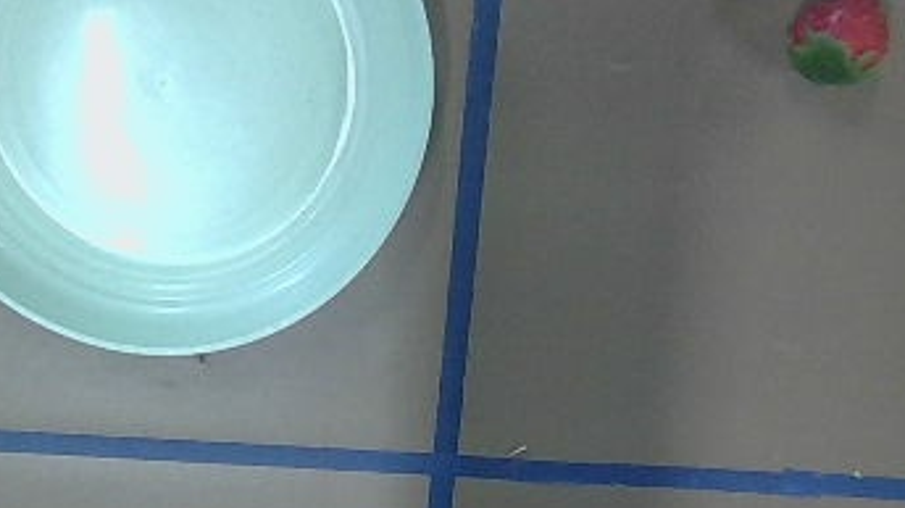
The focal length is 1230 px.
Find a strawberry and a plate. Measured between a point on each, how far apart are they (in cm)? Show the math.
Strawberry: at (837, 43), depth ≈ 41.5 cm
Plate: at (153, 56), depth ≈ 44.8 cm
Difference across the image ≈ 23.5 cm
Depth difference = 44.8 - 41.5 = 3.3 cm
Total distance = √(difference across the image² + depth difference²) = √(23.5² + 3.3²) = 23.7 cm
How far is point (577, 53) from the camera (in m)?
0.45
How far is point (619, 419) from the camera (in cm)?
49.4
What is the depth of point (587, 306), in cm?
47.9
